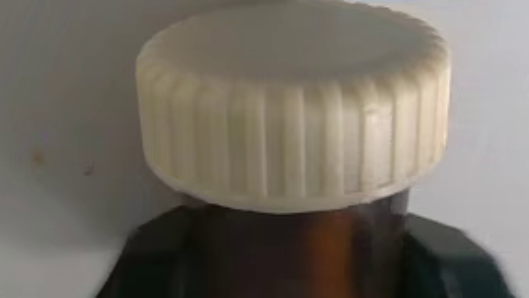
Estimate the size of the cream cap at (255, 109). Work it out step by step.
Real size ≈ 3.2 cm
Endpoints: (140, 118), (448, 96)
Size in pixels = √((448 − 140)² + (118 − 96)²) = 309 px
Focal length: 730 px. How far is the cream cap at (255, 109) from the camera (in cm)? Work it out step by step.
Distance = focal length × real size ÷ size in pixels = 730 × 3.2 ÷ 309 = 7.6 cm
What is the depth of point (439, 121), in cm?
7.6
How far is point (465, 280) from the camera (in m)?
0.076
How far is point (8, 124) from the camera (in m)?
0.099
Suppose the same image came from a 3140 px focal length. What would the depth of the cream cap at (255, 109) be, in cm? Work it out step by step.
Distance = focal length × real size ÷ size in pixels = 3140 × 3.2 ÷ 309 = 32.5 cm
